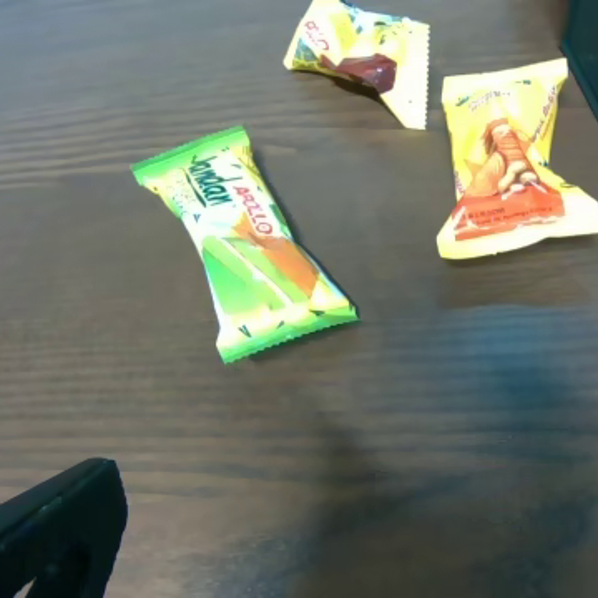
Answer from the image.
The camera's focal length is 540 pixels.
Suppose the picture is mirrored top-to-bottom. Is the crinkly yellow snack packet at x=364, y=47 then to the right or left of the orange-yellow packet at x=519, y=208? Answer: left
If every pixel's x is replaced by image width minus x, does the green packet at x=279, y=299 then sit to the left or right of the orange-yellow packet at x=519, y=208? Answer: right
